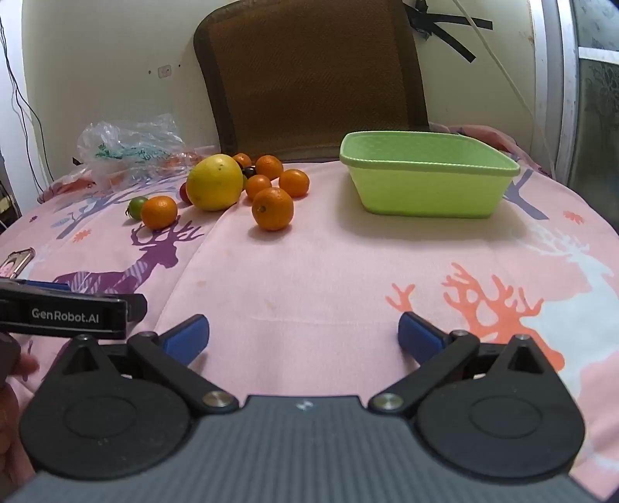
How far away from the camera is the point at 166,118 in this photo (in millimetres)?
497

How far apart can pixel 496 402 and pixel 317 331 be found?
0.372 ft

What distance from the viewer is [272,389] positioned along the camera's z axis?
0.417 feet

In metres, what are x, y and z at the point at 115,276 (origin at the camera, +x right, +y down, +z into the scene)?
(-0.167, 0.024, 0.216)

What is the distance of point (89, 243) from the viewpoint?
279mm

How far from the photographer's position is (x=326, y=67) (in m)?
0.413

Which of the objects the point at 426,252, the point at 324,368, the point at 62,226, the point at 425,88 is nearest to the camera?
the point at 324,368

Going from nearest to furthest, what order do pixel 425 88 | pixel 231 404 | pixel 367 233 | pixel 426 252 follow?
pixel 231 404, pixel 426 252, pixel 367 233, pixel 425 88

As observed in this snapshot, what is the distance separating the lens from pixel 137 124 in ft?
1.510

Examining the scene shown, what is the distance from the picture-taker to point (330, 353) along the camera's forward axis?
142mm

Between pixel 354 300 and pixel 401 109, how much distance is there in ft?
1.310

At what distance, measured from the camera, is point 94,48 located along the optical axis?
41.5 centimetres

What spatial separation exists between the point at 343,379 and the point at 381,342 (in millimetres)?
29

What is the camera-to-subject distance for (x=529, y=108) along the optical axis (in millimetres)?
387

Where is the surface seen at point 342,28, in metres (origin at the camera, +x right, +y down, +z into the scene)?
(0.064, -0.363, 0.370)

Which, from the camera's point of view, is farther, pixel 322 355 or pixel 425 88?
pixel 425 88

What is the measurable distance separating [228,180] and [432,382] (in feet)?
0.868

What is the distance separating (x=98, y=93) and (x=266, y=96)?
434 mm

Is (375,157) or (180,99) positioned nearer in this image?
(375,157)

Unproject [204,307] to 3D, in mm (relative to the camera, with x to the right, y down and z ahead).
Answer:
(-64, 38, 177)

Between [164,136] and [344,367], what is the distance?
1.753ft

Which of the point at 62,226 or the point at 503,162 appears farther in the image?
the point at 62,226

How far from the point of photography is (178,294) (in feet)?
0.616
